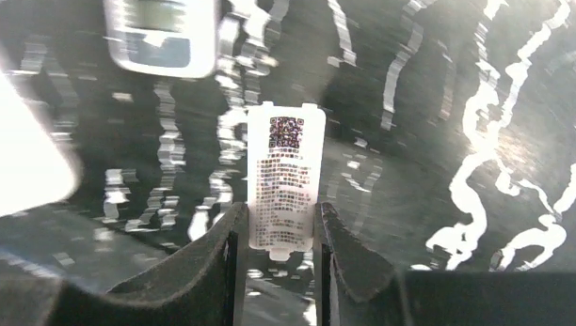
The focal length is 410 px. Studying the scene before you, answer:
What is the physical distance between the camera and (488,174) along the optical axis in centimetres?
21.1

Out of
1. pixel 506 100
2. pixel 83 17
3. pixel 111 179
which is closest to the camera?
pixel 506 100

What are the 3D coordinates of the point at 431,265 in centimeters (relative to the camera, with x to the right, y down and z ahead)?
(8.6, 6.1, 24.0)

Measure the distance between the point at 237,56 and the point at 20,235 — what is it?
0.800ft

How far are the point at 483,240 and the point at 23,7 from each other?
0.304 meters

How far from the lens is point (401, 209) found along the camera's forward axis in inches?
9.12

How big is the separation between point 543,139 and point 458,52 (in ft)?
0.201

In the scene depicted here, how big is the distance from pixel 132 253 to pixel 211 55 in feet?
0.552

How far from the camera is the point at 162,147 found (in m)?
0.260

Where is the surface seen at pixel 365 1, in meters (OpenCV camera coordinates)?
(0.038, -0.079, 0.197)

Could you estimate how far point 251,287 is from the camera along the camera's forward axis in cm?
28.5

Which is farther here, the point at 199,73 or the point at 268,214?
the point at 199,73

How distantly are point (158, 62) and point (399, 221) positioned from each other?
16.1cm

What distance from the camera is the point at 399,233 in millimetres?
238

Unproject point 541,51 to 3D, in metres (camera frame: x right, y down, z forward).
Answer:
(0.118, -0.052, 0.183)

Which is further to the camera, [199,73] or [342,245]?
[199,73]

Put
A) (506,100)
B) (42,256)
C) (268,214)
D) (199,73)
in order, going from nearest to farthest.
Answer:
1. (268,214)
2. (506,100)
3. (199,73)
4. (42,256)

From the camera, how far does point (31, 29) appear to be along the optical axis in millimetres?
254

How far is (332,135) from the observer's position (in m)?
0.227

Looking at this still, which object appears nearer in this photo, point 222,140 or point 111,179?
point 222,140

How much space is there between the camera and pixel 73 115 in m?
0.269

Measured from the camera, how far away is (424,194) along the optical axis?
0.738 ft

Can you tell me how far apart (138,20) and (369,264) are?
187 millimetres
